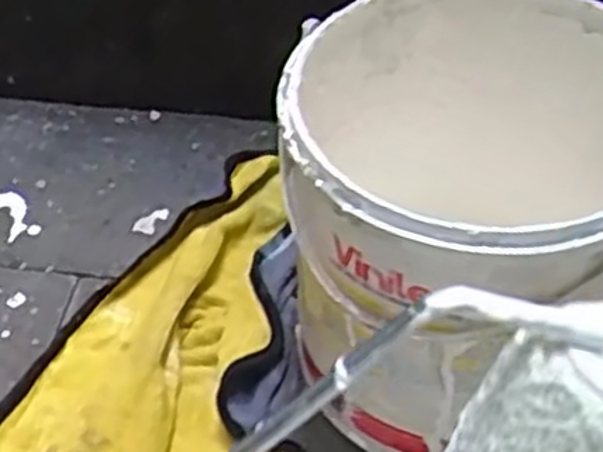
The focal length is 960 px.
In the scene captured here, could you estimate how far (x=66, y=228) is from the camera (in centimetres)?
63.4

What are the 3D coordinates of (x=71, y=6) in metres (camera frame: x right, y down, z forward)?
(-0.157, -0.150, 0.655)

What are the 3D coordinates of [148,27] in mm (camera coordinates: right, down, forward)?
(-105, -136, 658)

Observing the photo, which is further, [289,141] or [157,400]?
[157,400]

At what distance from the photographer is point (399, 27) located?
19.79 inches

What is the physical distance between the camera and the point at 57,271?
0.607 metres

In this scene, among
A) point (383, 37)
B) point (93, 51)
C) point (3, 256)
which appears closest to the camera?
point (383, 37)

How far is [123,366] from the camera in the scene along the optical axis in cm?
55.8

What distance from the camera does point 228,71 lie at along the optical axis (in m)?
0.669

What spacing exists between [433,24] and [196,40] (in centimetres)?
20.6

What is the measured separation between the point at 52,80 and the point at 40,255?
0.151 m

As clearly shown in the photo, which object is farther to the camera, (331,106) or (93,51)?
(93,51)

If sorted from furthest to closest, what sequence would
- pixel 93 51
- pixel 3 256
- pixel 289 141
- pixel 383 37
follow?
pixel 93 51 > pixel 3 256 > pixel 383 37 > pixel 289 141

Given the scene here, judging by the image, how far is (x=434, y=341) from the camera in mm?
418

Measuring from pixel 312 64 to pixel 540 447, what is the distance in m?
0.294

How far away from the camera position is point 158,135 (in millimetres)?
696

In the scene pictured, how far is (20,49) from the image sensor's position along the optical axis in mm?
686

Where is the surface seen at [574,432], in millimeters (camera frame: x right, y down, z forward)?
(58, 44, 203)

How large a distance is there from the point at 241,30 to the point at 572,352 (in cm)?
46.5

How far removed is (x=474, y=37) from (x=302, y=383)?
0.699 feet

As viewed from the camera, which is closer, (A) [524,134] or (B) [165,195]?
(A) [524,134]

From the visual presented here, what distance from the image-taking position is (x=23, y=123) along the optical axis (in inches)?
27.68

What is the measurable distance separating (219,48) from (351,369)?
1.543 feet
